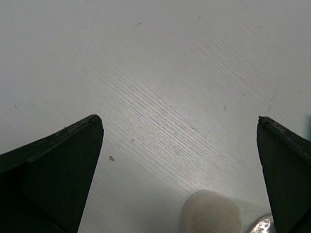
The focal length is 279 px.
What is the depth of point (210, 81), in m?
0.365
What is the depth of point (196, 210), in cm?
30.8
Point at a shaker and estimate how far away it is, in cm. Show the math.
Pixel: (211, 224)
Endpoints: (179, 221), (241, 221)
Span in pixels = 241 - 179 = 62 px
True span ≈ 7.1 cm
Distance = focal length · true span / span in pixels = 279 · 7.1 / 62 = 31.9 cm
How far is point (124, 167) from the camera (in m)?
0.311
